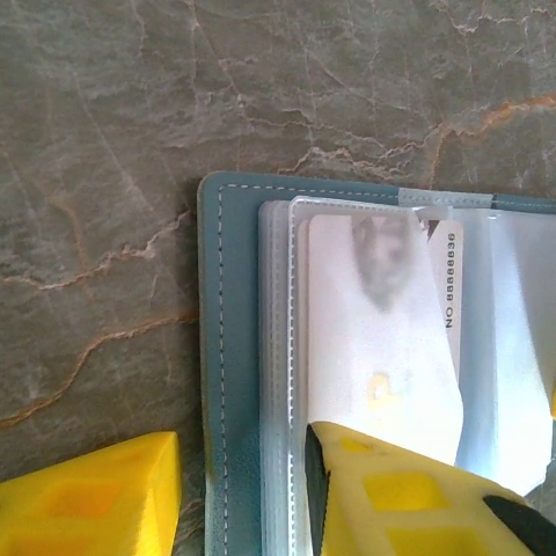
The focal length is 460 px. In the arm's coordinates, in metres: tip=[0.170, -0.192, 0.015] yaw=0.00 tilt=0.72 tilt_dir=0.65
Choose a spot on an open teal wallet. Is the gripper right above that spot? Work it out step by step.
Open teal wallet: pixel (221, 370)
Going straight down, the gripper lands at: (242, 447)
Offset right in the picture ≈ -0.004 m
Offset up in the picture ≈ 0.016 m
Picture right, in the arm's axes = (cos(yaw), sin(yaw)) = (cos(0.00), sin(0.00)) = (1.000, 0.000)
Picture up, in the arm's axes = (-sin(yaw), cos(yaw)) = (0.000, 1.000)
Move = offset right × picture right + offset up × picture up = -0.004 × (1.000, 0.000) + 0.016 × (0.000, 1.000) = (-0.004, 0.016) m
Goal = tip + move = (0.170, -0.192) + (-0.004, 0.016) = (0.166, -0.176) m
Distance to move = √((-0.004)² + 0.016²) = 0.016 m
Lined up (within 0.02 m)? 0.016 < 0.02, so yes
